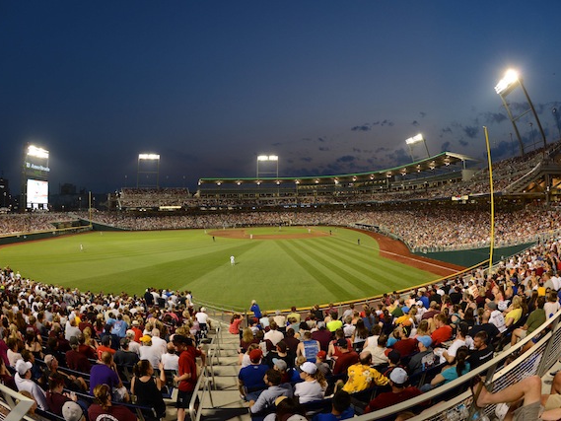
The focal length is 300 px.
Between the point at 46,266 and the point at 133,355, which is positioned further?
the point at 46,266

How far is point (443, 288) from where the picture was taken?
13.9 metres

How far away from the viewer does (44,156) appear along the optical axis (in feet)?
226

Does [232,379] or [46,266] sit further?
[46,266]

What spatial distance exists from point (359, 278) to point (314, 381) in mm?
19155

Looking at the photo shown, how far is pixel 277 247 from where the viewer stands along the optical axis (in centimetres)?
3816

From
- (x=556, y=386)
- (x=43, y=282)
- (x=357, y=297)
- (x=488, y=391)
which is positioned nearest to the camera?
(x=488, y=391)

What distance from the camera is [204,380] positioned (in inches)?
246

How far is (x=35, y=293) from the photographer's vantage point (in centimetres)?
1475

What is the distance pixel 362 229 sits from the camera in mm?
59686

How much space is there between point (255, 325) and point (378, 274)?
1649 cm

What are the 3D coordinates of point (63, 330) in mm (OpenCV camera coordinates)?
(-6523, 3621, 8936)

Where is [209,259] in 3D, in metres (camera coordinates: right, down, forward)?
(-7.11, 4.94, 30.13)

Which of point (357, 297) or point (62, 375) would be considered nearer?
point (62, 375)

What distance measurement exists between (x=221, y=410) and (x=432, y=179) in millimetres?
70179

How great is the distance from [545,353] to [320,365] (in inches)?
128

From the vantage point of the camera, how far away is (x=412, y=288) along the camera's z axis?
1990cm

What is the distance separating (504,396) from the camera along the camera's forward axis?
2.85 metres

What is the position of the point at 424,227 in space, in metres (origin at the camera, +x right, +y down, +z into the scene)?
(19.52, 2.31, 41.98)

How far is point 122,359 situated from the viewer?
6.18 meters

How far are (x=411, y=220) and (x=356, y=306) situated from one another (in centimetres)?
3708

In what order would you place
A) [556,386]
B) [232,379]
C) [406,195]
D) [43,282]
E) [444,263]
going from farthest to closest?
1. [406,195]
2. [444,263]
3. [43,282]
4. [232,379]
5. [556,386]

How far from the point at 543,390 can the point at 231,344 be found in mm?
8387
